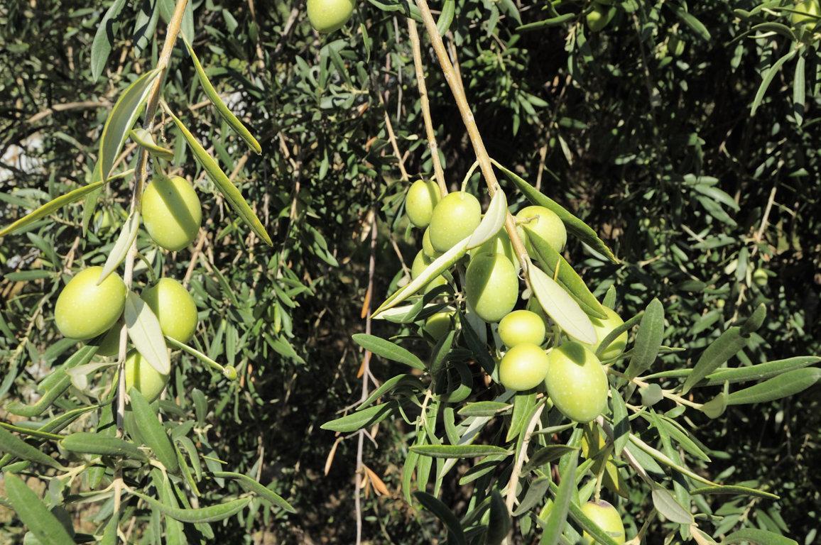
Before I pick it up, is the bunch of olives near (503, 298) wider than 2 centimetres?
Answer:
Yes.
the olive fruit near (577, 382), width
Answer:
1.8 centimetres.
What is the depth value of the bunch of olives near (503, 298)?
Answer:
27.6 centimetres.
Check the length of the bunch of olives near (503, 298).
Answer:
9.4 centimetres.
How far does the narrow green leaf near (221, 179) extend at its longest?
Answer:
5.4 centimetres.
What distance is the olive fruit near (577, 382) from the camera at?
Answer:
26.5 centimetres.
